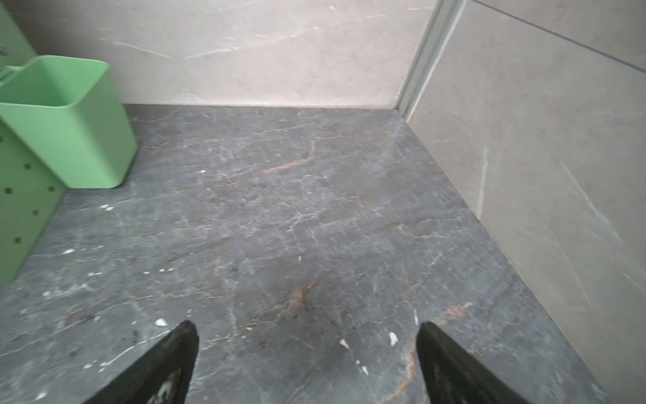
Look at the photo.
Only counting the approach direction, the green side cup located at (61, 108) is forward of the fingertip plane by 13.6 centimeters.
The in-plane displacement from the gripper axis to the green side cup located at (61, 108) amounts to 20.9 centimeters to the left and 6.9 centimeters up.
